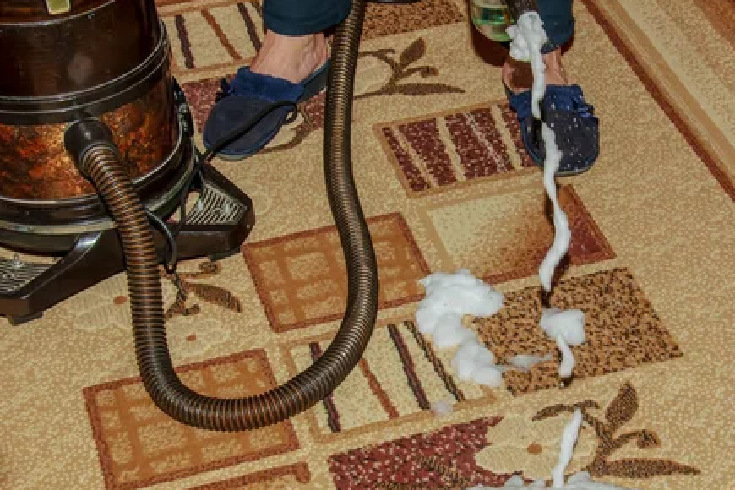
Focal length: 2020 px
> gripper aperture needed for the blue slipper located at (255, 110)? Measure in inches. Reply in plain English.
The blue slipper located at (255, 110) has a width of 4 in.
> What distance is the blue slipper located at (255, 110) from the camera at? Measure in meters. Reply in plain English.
The blue slipper located at (255, 110) has a depth from the camera of 2.76 m.
